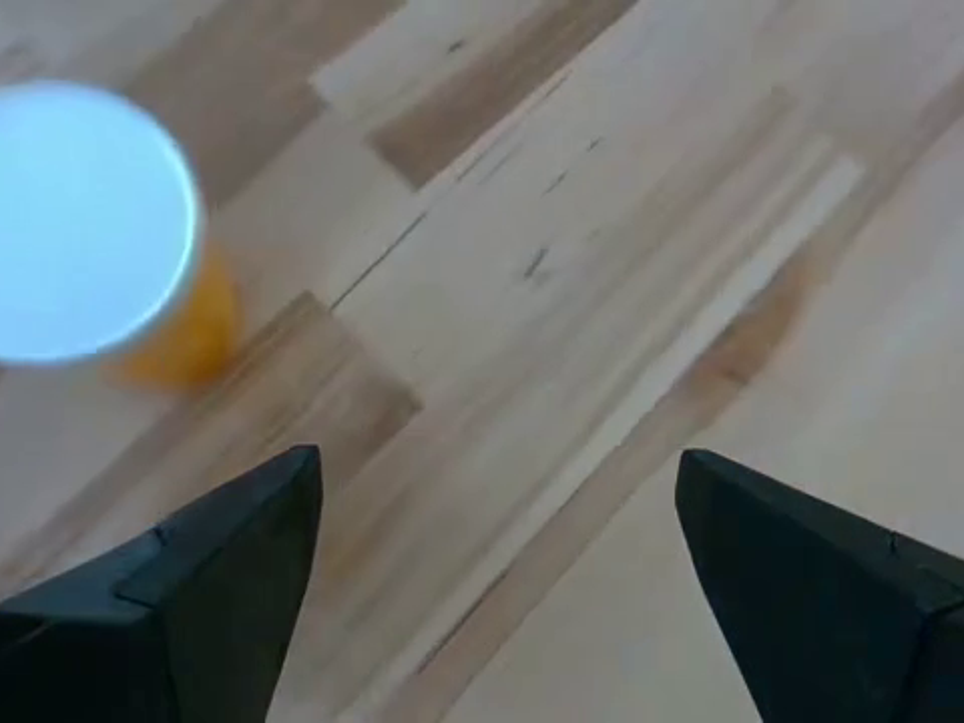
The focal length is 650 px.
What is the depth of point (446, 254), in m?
0.179
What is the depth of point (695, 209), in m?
0.193
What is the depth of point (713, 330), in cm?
18.8
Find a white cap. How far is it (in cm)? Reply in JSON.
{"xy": [39, 223], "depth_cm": 10.1}
